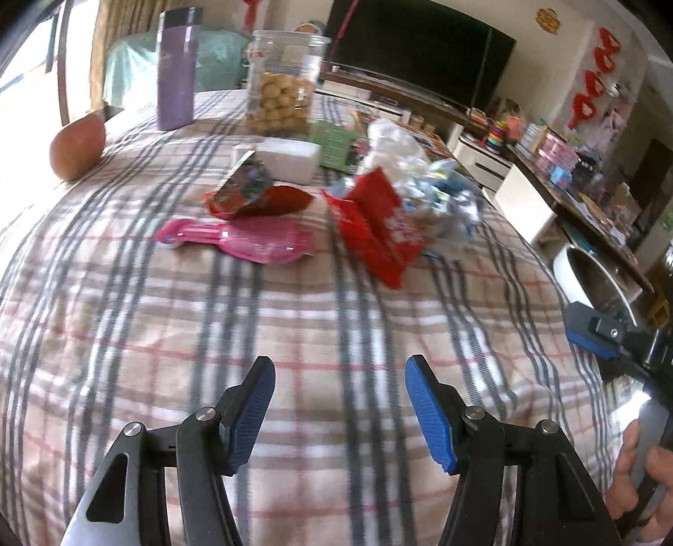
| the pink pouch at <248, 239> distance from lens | 0.161 meters. |
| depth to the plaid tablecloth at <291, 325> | 0.149 meters. |
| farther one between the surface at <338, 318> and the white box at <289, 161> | The white box at <289, 161>. |
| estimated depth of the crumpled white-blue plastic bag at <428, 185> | 0.160 meters. |
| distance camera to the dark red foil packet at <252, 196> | 0.168 meters. |
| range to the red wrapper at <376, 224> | 0.159 meters. |
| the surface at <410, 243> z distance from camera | 0.164 meters. |
